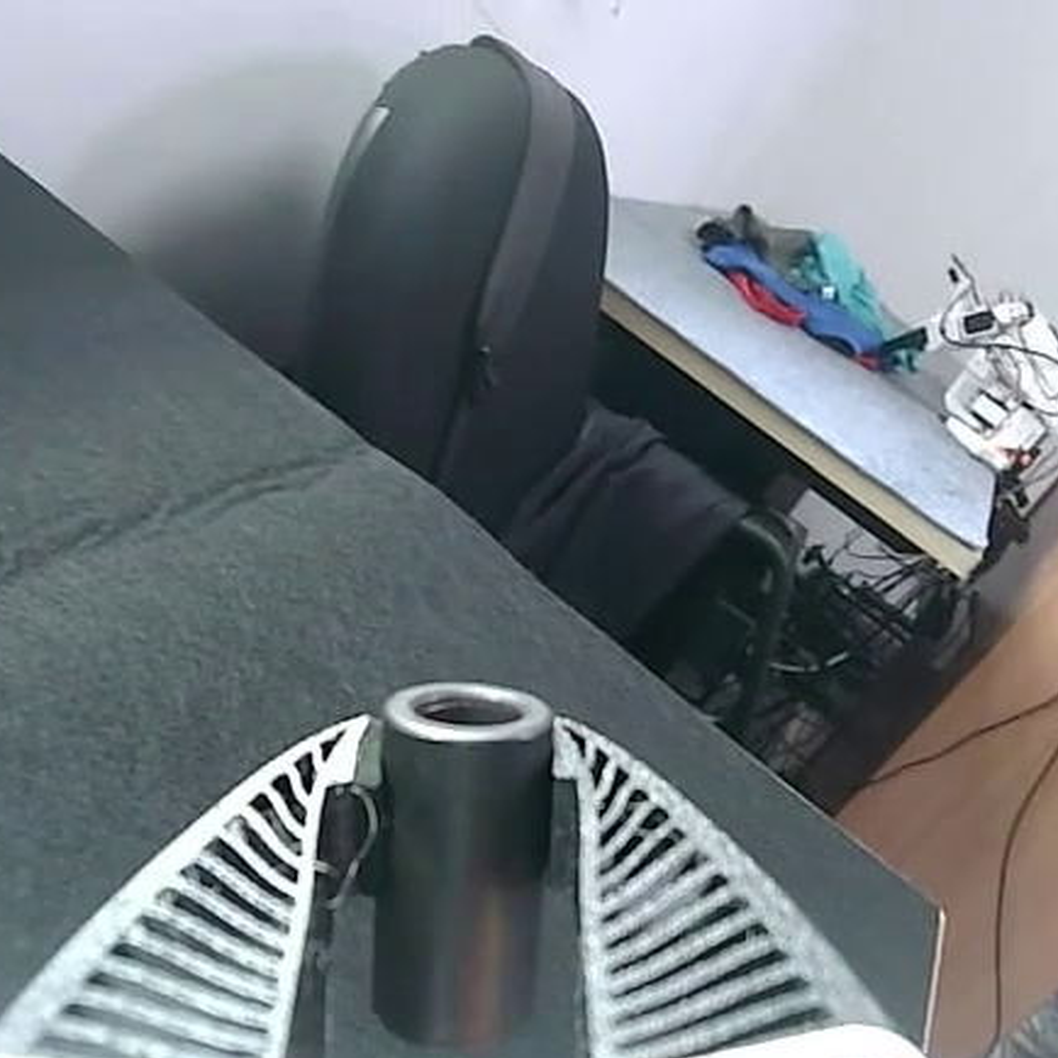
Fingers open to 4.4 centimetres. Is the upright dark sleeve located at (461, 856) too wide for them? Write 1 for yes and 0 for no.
0
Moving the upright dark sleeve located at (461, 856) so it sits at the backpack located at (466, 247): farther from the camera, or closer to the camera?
Farther.
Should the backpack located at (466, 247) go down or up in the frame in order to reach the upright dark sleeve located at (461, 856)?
Down.
